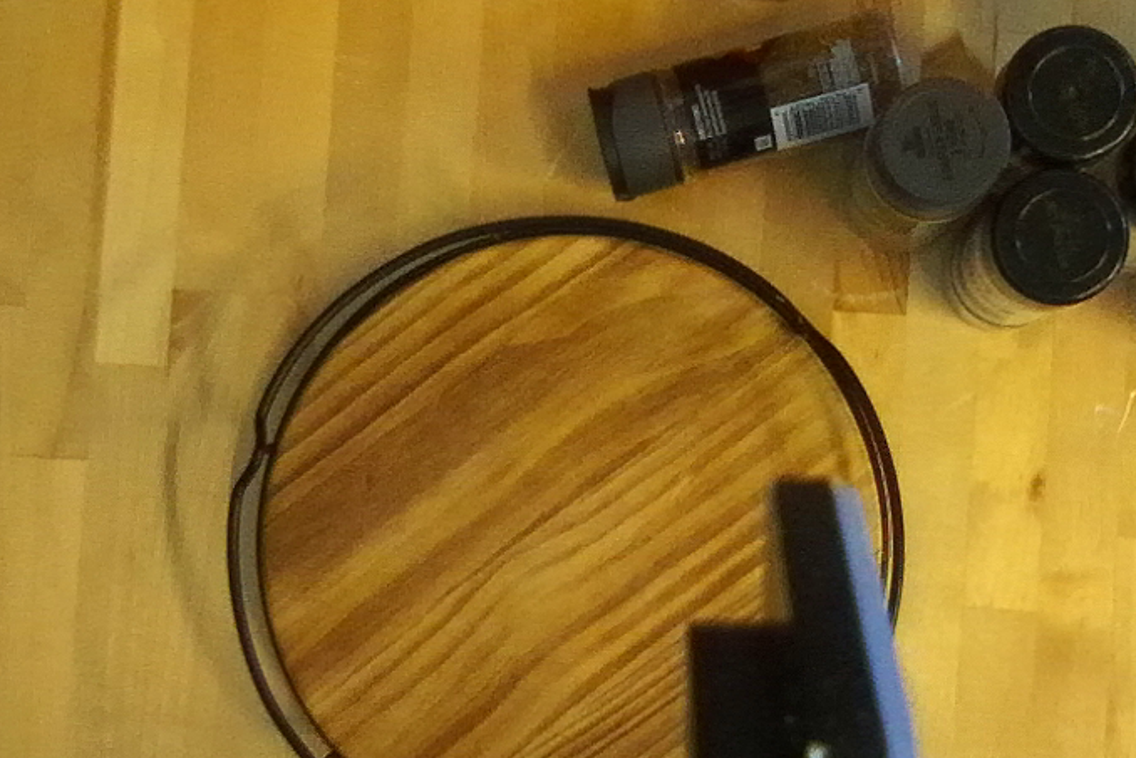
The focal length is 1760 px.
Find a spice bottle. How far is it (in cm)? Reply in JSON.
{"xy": [717, 109], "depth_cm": 63.3}
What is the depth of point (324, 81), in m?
0.679
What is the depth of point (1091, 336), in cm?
66.9
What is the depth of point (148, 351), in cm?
67.7
